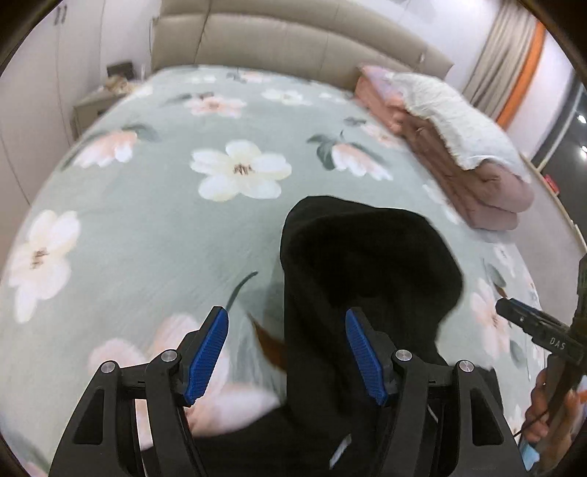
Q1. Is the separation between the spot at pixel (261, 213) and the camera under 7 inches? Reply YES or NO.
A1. NO.

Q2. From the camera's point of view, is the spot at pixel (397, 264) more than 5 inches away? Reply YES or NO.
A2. YES.

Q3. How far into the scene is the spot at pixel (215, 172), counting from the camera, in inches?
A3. 14.5

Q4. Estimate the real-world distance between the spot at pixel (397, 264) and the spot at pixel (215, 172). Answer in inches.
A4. 12.7

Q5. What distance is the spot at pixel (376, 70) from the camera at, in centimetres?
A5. 84.8

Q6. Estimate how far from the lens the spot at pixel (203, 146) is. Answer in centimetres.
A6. 41.0

